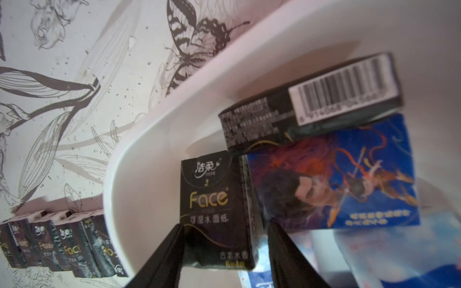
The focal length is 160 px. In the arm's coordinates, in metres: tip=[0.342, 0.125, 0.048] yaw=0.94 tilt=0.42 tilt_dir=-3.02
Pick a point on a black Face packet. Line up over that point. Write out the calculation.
Black Face packet: at (214, 199)
Spot straight below the gripper: (227, 233)
Error right in the image: about -0.008 m
Error up in the image: about 0.019 m
Image right, in the arm's axes = (cos(yaw), sin(yaw)) = (cos(0.94), sin(0.94)) = (0.590, 0.808)
Image up, in the arm's axes = (-sin(yaw), cos(yaw)) = (-0.808, 0.590)
Move = error right * image right + error up * image up = -0.008 * (0.590, 0.808) + 0.019 * (-0.808, 0.590) = (-0.020, 0.005) m
Target = tip + move = (0.342, 0.125) + (-0.020, 0.005) = (0.322, 0.130) m
Length of the move = sqrt((-0.020)^2 + 0.005^2) = 0.021 m
Already lined up (within 0.02 m)? 0.021 >= 0.02, so no
